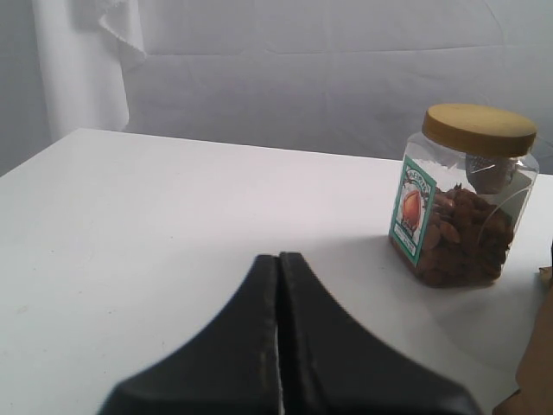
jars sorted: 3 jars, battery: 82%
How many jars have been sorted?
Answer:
3 jars have been sorted.
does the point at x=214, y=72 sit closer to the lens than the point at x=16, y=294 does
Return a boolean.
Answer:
false
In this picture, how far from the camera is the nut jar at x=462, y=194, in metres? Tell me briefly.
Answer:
About 0.350 m from the camera.
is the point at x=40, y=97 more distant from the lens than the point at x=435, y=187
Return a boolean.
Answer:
true
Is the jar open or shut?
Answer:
Shut, with its lid on.
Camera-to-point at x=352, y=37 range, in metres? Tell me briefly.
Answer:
Roughly 0.778 m.
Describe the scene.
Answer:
A clear plastic jar of brown nuts stands toward the right of a mostly bare table. Part of a brown object shows at the right edge, and pale fabric hangs behind the table. Dark gripper fingers reach in from the bottom of the view.
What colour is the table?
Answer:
The table is white.
